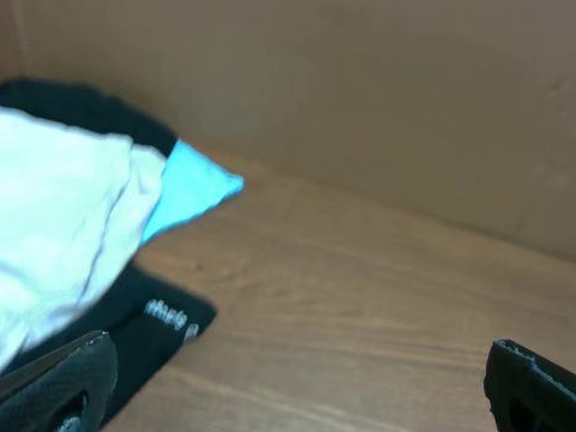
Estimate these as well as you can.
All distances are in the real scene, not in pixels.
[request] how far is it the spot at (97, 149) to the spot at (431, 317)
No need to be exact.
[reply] roughly 44 centimetres
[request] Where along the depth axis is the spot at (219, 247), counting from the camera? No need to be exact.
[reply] Approximately 44 centimetres.
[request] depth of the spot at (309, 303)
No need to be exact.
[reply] 41 centimetres, roughly.
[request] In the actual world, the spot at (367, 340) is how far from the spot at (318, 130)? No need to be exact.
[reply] Close to 31 centimetres.
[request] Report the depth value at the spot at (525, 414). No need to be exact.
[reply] The depth is 8 centimetres.
